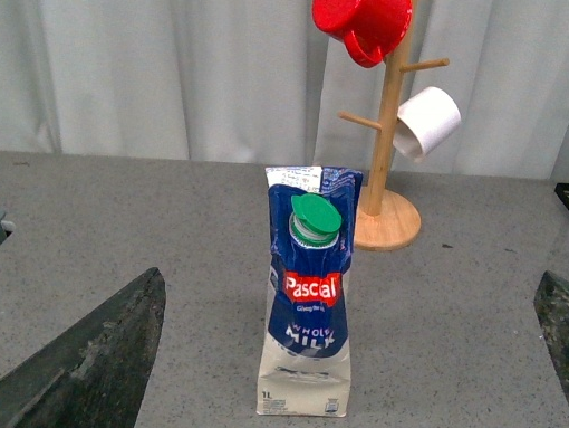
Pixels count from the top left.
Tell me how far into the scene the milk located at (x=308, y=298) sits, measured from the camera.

269 millimeters

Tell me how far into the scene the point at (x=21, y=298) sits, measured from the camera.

469 millimeters

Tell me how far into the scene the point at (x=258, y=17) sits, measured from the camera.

584 millimeters

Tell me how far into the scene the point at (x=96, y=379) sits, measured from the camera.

74 millimeters

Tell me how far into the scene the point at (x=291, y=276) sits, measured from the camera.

267 millimeters

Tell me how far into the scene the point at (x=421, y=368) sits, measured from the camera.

408 millimeters

